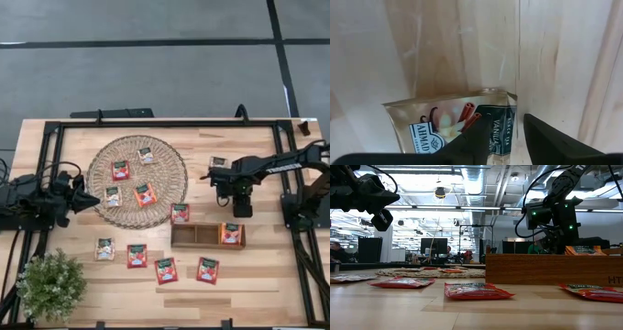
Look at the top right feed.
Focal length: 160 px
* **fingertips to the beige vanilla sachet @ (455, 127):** 38 mm
